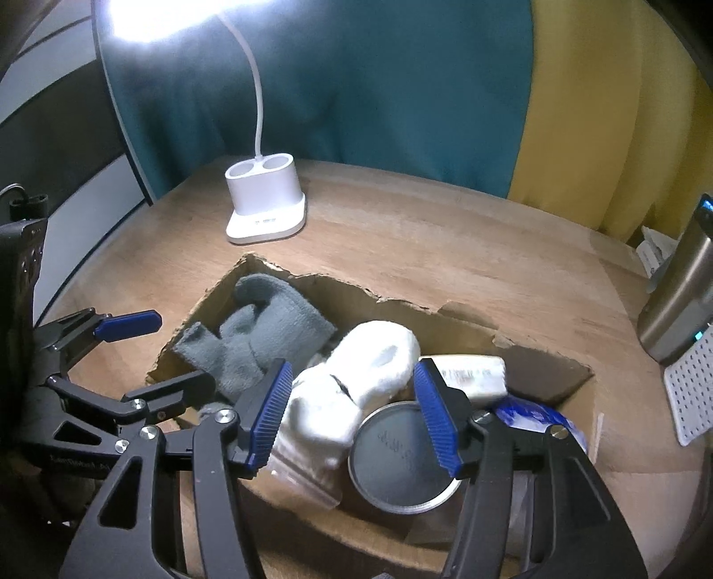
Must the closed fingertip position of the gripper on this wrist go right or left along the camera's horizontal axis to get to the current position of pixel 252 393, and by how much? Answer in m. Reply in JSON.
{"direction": "left", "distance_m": 0.038}

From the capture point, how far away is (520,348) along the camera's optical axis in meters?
0.129

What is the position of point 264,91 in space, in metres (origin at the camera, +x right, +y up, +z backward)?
(-0.160, 0.350, -0.369)

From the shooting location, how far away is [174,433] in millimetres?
66

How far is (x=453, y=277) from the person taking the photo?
0.260 meters

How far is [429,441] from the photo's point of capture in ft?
0.360

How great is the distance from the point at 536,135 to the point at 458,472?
0.376 m

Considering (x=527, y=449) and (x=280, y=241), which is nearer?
(x=527, y=449)

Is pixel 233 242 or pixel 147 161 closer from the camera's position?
pixel 233 242

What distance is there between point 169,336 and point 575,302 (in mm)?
425

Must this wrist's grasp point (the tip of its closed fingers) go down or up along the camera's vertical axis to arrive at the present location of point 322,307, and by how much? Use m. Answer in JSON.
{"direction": "up", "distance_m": 0.025}

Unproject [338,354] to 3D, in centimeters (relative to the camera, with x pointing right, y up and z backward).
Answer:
(-1.0, -3.6, -14.8)

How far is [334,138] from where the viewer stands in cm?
41.0

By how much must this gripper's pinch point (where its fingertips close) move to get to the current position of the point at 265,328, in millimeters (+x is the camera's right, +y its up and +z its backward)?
(-60, 11, -41)

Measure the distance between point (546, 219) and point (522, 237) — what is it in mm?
80

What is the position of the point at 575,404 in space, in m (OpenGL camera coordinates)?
(0.138, -0.072, -0.120)

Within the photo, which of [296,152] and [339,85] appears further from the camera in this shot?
[296,152]

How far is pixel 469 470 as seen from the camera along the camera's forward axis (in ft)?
0.202

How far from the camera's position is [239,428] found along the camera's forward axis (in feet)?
0.230

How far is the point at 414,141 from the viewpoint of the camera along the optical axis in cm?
35.5

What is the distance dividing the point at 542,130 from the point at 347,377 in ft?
1.189

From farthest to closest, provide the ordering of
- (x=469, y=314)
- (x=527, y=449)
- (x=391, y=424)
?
1. (x=469, y=314)
2. (x=391, y=424)
3. (x=527, y=449)

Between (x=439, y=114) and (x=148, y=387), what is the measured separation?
0.411 meters

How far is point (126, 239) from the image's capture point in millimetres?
365

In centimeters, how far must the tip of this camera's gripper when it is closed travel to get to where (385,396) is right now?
2.2

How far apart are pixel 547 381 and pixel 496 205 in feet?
0.946

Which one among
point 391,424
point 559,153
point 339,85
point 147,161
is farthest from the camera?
point 147,161
